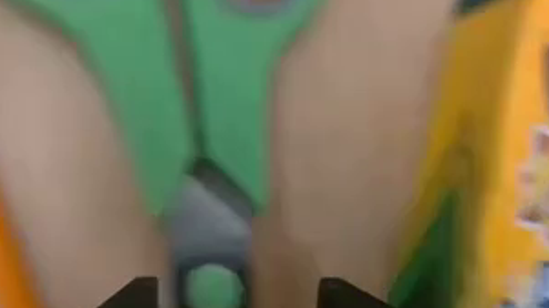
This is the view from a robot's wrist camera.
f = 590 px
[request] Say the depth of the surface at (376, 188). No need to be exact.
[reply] 12 cm
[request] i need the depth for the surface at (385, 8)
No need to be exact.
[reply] 13 cm
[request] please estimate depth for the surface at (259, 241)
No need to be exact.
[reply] 12 cm
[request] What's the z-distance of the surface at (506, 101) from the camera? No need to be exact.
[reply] 11 cm
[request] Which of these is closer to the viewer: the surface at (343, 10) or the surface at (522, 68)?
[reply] the surface at (522, 68)
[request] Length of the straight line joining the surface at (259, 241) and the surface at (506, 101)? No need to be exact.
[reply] 5 cm
